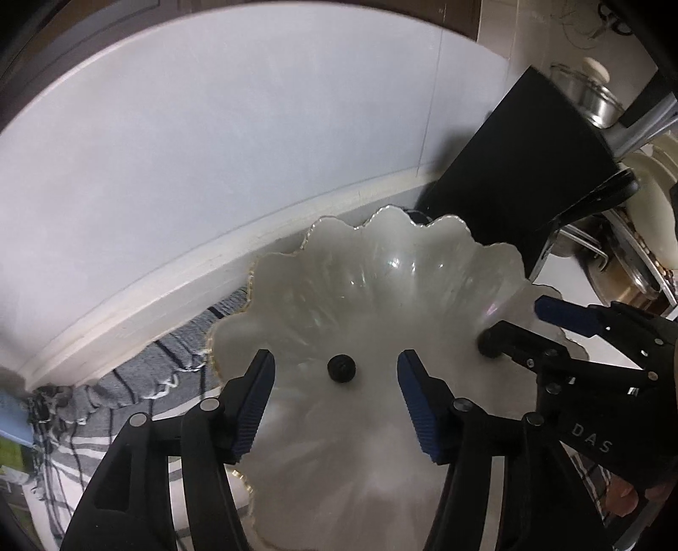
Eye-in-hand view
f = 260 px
<question>Need depth of point (x=203, y=111) from the camera. I need it in centimeters.</question>
<answer>12.6 cm</answer>
<question>Is point (x=238, y=187) further away from the camera than point (x=409, y=290)? True or false?</question>
<answer>false</answer>
<question>Checking: how far is point (x=400, y=251) from point (x=238, y=187)? I need it in centimeters.</question>
<answer>14.9 cm</answer>
<question>Compute the depth of point (x=515, y=401) in camera coordinates. I need it in centimeters.</question>
<answer>16.8 cm</answer>
<question>For this image, determine the depth of point (x=513, y=104). I need it in centimeters.</question>
<answer>13.4 cm</answer>
<question>Measure point (x=203, y=111) to point (x=409, y=290), straight line. I need it in centimeters.</question>
<answer>22.3 cm</answer>
<question>the depth at point (x=400, y=251)? I need it in centimeters.</question>
<answer>22.6 cm</answer>
<question>How distant is point (x=198, y=430) from point (x=513, y=104)? I need it in centimeters.</question>
<answer>27.6 cm</answer>
